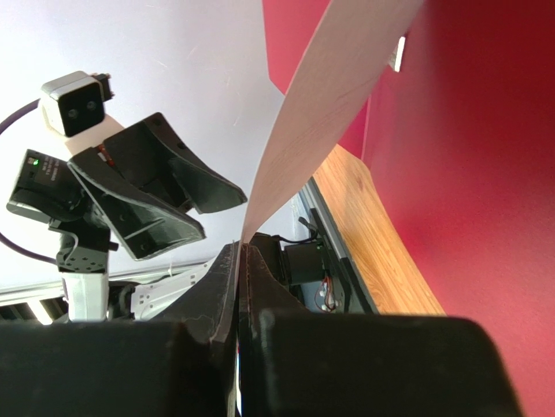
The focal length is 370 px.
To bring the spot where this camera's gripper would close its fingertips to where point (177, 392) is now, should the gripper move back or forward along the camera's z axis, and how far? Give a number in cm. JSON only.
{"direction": "back", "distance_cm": 11.4}

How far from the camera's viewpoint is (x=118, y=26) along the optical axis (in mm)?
620

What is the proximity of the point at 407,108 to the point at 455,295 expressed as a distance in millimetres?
129

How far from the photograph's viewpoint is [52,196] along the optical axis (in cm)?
34.3

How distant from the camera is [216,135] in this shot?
77.4 centimetres

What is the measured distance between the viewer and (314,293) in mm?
630

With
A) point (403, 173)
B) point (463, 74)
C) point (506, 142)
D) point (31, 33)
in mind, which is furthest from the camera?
point (31, 33)

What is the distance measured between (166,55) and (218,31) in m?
0.104

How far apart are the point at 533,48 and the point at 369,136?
0.623 ft

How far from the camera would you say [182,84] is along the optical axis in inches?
27.51

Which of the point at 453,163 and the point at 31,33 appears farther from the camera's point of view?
the point at 31,33

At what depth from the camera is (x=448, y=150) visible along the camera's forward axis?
228mm

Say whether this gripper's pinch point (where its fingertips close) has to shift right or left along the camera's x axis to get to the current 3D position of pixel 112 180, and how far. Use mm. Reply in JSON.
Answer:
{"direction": "left", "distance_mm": 112}

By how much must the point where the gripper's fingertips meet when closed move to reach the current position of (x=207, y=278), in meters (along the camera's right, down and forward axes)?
(-0.003, 0.003, -0.046)

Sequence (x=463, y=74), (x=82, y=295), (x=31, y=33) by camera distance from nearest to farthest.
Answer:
(x=463, y=74) → (x=82, y=295) → (x=31, y=33)

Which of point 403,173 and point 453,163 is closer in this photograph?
point 453,163

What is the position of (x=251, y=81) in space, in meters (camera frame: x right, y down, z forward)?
(-0.051, -0.245, 0.721)

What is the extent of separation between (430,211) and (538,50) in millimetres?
120

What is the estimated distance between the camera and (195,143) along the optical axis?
0.776m

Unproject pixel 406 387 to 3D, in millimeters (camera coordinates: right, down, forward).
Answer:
(10, 14, 31)

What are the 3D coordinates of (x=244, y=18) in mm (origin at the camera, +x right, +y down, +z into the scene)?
(-59, -334, 651)

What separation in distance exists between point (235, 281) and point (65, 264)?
0.398m

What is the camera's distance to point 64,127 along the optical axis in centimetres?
29.1

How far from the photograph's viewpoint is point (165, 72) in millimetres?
681

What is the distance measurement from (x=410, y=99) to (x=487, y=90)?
0.079 meters

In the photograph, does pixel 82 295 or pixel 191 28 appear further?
pixel 191 28

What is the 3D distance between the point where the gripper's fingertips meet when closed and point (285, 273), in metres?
0.427
